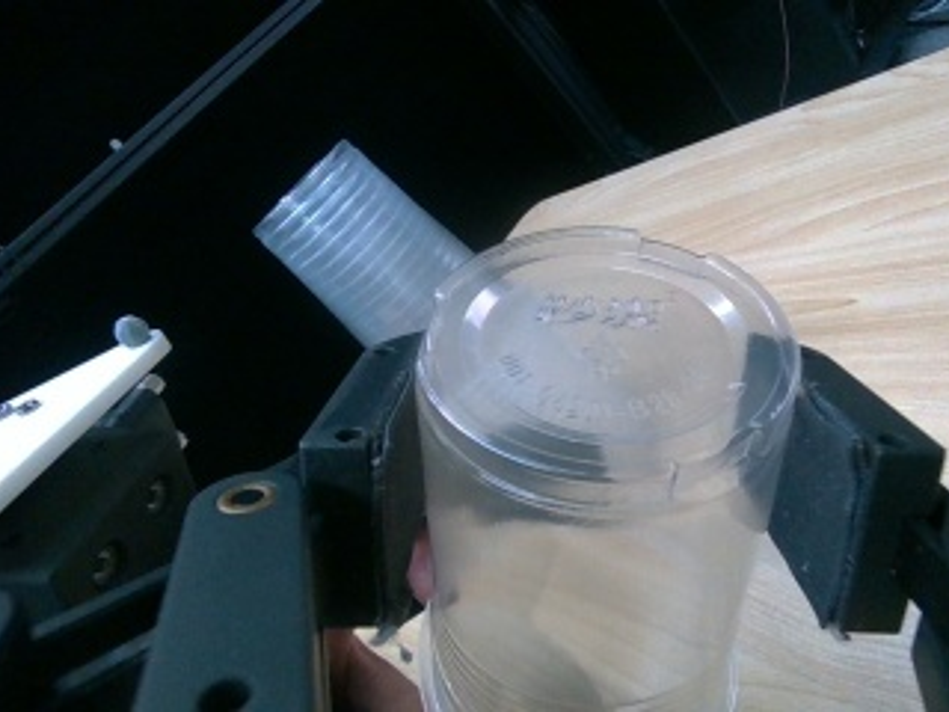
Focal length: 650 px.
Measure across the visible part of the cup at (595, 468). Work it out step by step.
Actual size ≈ 4.6 cm
Opposite edges: (425, 468), (778, 468)
Apparent size = 778 − 425 = 353 px
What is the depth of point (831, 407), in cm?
8.1
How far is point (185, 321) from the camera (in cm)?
109.4
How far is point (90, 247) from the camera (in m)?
0.993
